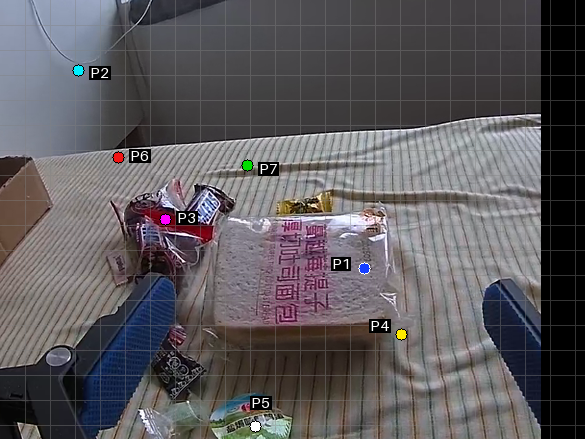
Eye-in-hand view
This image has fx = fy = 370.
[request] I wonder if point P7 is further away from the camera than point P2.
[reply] no
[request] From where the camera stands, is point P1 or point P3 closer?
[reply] The closer one is point P1.
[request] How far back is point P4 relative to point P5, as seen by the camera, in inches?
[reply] Roughly 1.8 inches.
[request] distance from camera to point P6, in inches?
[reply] Looks like 18.3 inches.
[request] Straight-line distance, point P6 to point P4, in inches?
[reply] ~16.1 inches
